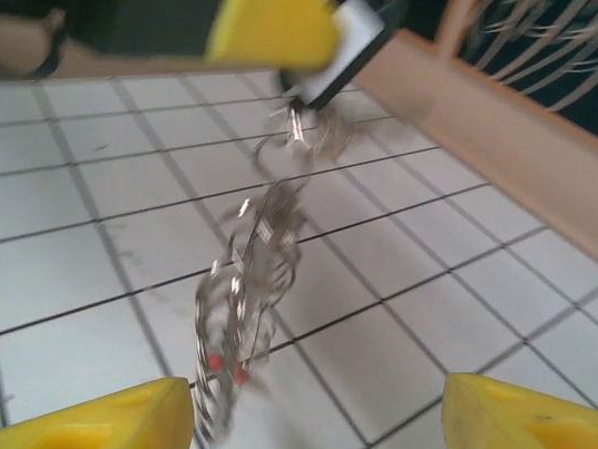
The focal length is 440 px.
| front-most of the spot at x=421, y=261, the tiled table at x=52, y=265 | the tiled table at x=52, y=265 |
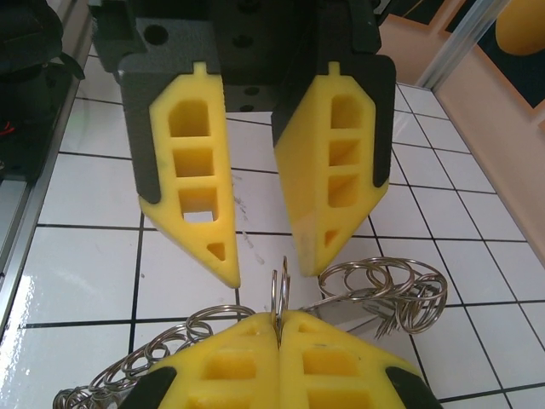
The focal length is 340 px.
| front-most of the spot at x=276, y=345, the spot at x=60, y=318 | the spot at x=276, y=345 |
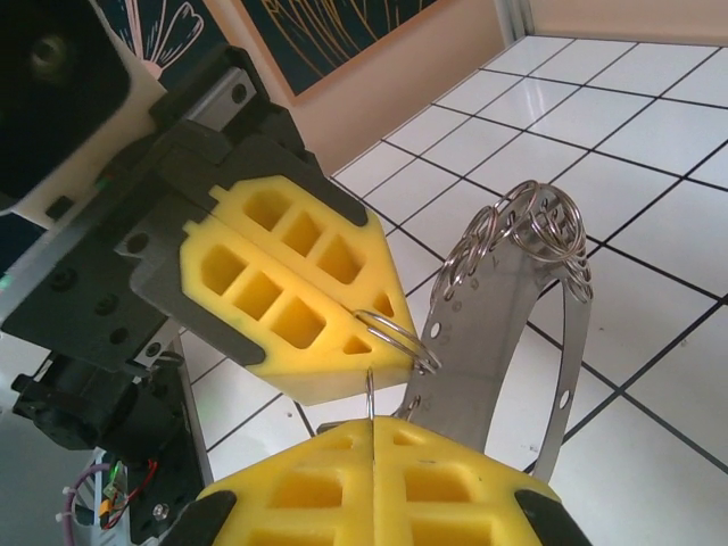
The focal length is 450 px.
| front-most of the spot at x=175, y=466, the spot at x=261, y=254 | the spot at x=261, y=254 |
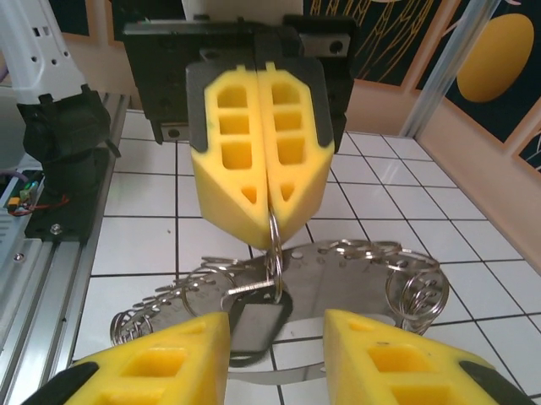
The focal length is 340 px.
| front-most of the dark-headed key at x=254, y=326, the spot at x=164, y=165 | the dark-headed key at x=254, y=326 |
